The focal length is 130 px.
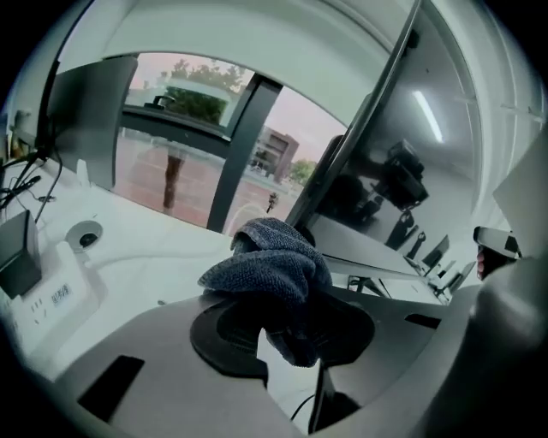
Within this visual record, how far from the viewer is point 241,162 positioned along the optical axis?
18.60 inches

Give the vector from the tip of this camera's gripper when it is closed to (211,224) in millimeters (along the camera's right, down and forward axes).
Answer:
(-327, -23, 482)

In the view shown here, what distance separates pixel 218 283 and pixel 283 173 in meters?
0.514

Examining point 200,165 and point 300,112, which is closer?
point 300,112

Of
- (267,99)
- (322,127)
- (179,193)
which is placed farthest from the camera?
(179,193)

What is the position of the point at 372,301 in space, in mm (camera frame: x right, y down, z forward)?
(58, 51, 60)

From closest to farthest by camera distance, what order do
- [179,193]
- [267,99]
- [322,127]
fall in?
1. [267,99]
2. [322,127]
3. [179,193]

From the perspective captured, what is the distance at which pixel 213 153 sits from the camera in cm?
44.2

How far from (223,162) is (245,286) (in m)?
0.516

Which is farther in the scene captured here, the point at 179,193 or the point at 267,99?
the point at 179,193

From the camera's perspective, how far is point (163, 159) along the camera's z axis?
41.9 cm

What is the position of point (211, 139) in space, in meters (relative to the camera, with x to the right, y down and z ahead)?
(-0.247, -0.298, 0.415)

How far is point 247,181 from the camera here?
1.709ft

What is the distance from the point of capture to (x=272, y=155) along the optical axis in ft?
1.583

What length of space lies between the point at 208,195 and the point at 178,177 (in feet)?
0.523

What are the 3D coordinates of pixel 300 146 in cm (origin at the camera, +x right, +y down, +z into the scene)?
(9.5, -29.0, 47.9)

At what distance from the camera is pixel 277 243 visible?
89 millimetres

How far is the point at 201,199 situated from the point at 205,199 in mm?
17

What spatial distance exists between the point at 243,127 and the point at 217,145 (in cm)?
11.9

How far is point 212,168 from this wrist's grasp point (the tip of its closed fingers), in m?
0.524

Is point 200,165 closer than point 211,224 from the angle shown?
Yes

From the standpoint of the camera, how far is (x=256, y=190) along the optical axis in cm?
54.6

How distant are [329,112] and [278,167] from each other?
295 mm

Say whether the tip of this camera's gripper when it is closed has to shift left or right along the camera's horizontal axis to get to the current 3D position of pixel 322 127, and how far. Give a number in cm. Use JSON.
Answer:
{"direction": "right", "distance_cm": 17.1}

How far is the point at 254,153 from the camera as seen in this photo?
18.42 inches

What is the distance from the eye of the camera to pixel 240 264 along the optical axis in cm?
7.9
